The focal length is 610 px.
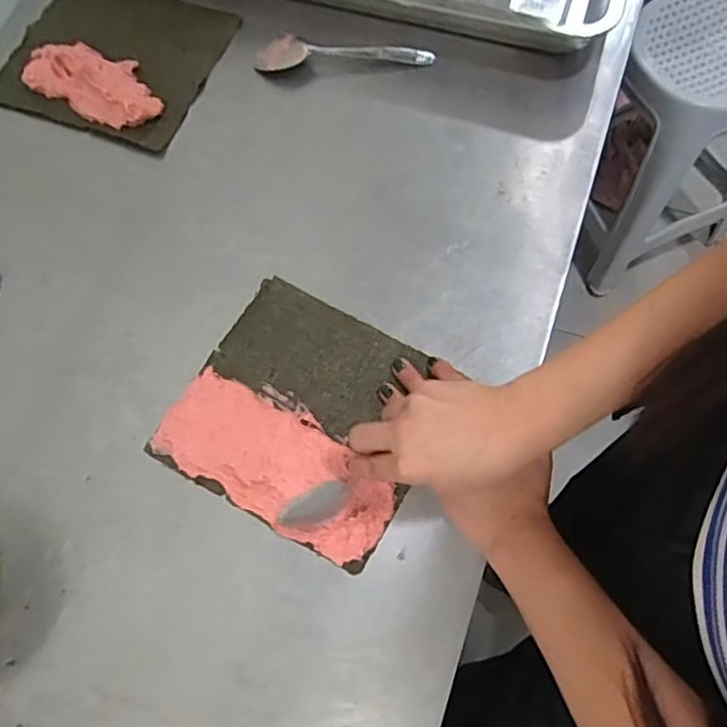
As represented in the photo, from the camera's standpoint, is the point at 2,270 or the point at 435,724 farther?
the point at 2,270

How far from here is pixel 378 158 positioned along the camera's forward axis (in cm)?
57.1

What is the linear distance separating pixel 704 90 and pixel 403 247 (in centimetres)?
78.8

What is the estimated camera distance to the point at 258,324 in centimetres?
51.2

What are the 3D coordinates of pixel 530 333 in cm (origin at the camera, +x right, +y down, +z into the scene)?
(13.8, -2.3, 49.9)

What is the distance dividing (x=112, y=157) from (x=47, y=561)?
1.190 ft

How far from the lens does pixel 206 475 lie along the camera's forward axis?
464mm

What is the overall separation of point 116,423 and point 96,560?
0.350ft

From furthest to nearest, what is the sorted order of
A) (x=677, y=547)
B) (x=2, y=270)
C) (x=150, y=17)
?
(x=150, y=17), (x=2, y=270), (x=677, y=547)

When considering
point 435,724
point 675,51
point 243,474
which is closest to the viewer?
point 435,724

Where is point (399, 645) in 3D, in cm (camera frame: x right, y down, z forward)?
(2.6, 19.9, 41.3)

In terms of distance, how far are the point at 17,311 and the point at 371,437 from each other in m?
0.342

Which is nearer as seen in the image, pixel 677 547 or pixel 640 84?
pixel 677 547

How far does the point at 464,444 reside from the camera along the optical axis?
1.194 feet

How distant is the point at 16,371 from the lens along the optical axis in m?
0.514

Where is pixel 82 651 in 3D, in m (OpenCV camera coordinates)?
(-0.198, 0.204, 0.422)

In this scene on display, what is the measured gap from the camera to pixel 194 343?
514 millimetres

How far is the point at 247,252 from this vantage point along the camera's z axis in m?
0.537

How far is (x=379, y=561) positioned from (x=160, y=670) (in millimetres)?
169

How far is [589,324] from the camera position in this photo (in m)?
1.353

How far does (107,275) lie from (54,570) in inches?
9.74

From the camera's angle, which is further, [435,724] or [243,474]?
[243,474]

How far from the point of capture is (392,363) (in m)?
0.490
